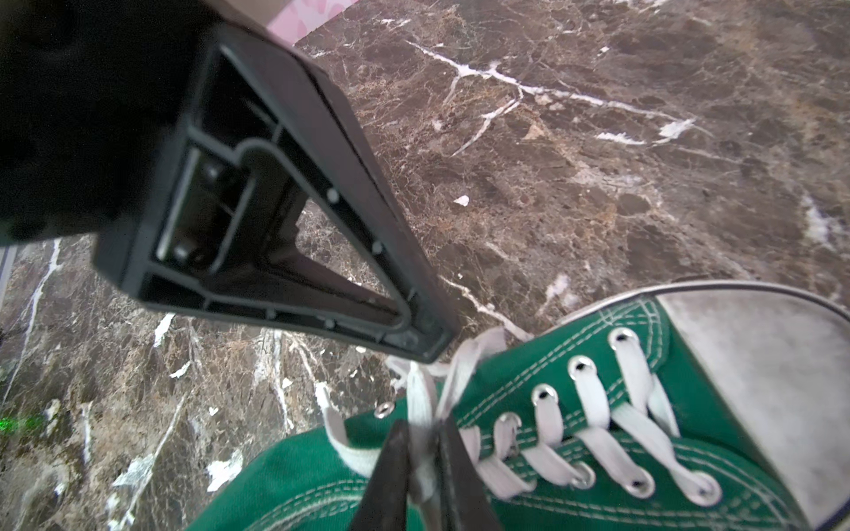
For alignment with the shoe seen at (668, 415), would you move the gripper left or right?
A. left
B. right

B.

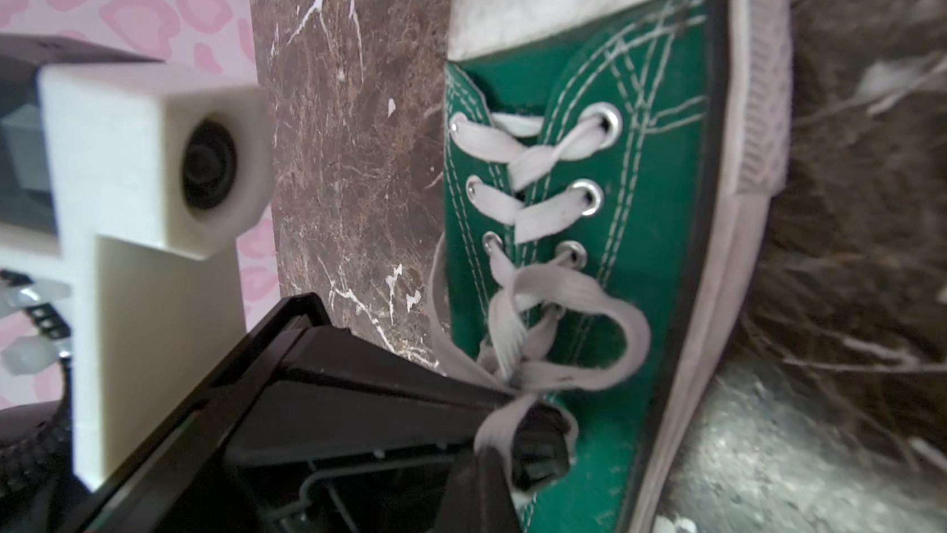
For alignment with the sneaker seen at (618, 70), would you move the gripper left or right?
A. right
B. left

A.

